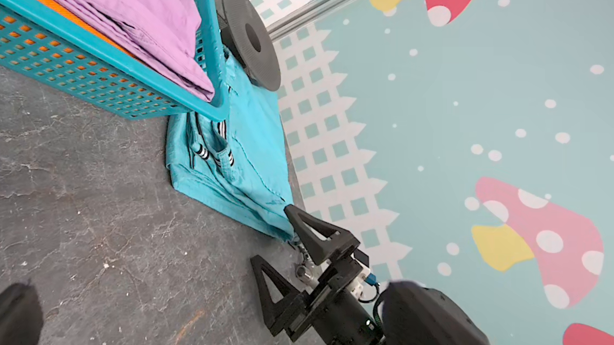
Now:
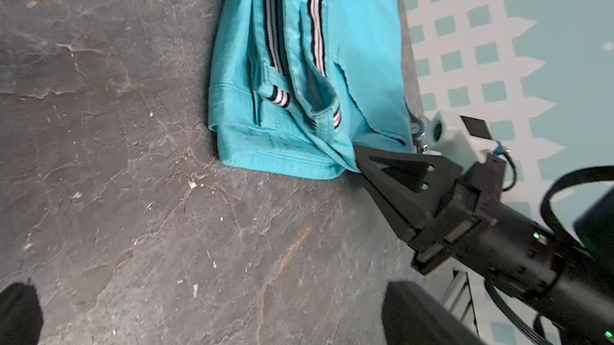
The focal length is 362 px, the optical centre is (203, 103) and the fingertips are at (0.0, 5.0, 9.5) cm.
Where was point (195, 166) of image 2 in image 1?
[108, 252]
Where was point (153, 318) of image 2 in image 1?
out of view
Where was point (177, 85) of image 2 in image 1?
[98, 194]
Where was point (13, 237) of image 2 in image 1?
out of view
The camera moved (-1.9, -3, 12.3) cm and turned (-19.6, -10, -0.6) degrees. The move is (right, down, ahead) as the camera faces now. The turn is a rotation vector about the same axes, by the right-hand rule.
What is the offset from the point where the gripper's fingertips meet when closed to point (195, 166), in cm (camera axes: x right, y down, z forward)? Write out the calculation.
Match in image 1: (108, 252)
Lens distortion: small, but non-square pixels can throw off triangulation
Depth by eye ≈ 22.2 cm
Right of the camera ≈ -0.5 cm
Down from the camera ≈ 3.6 cm
Offset = (right, down, depth) − fingertips = (-0.5, 3.6, 22.2) − (0.0, 5.0, 9.5) = (-0.5, -1.4, 12.7) cm
Would the fingertips close on that exact spot? no
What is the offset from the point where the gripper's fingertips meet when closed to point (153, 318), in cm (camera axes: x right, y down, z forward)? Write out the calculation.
Match in image 1: out of view, so can't triangulate
Depth by eye ≈ 18.4 cm
Right of the camera ≈ -2.5 cm
Down from the camera ≈ 10.3 cm
Offset = (right, down, depth) − fingertips = (-2.5, 10.3, 18.4) − (0.0, 5.0, 9.5) = (-2.5, 5.3, 8.9) cm
Would the fingertips close on that exact spot? no
